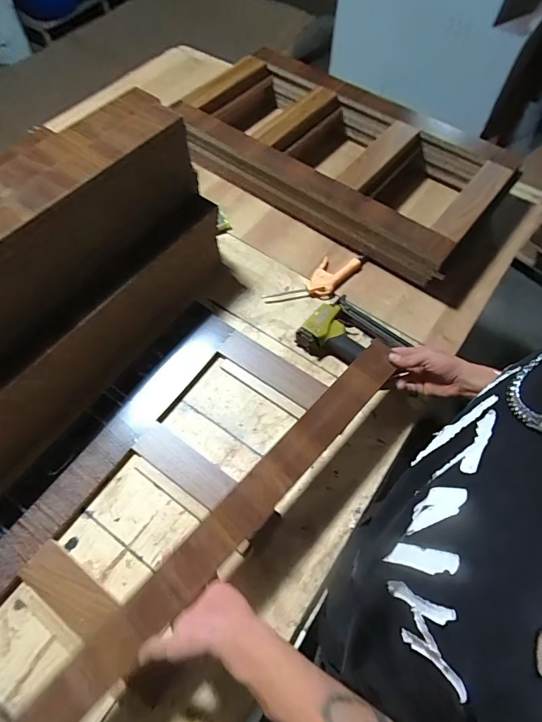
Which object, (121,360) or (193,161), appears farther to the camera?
(193,161)

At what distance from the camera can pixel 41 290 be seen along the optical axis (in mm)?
587

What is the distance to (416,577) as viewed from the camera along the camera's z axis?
0.763 ft

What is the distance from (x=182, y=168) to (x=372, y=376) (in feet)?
1.59

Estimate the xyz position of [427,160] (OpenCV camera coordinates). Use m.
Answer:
(0.388, -0.499, 0.978)

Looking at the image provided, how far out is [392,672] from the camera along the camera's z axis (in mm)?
323

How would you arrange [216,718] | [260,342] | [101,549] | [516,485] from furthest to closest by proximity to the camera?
[260,342], [101,549], [216,718], [516,485]

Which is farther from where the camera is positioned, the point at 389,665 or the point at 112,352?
the point at 112,352

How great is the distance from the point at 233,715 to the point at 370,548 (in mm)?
356

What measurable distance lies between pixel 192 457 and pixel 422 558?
19.55 inches

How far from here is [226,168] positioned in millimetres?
980

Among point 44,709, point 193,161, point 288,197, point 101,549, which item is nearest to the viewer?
point 44,709

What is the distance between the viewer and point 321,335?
2.492 feet

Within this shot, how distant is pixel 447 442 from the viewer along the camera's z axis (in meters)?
0.32

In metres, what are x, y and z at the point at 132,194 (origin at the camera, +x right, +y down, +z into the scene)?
(-0.223, -0.268, 0.634)

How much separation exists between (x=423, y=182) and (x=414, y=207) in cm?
9.8

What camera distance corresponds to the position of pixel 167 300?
30.49 inches

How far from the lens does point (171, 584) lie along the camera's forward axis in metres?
0.50

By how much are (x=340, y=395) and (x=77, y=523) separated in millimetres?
465

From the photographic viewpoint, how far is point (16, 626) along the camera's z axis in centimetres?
56.5

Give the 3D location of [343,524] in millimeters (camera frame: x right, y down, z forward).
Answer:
(116, 264, 633)

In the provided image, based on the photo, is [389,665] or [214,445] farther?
[214,445]

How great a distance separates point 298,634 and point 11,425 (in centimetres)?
53.0
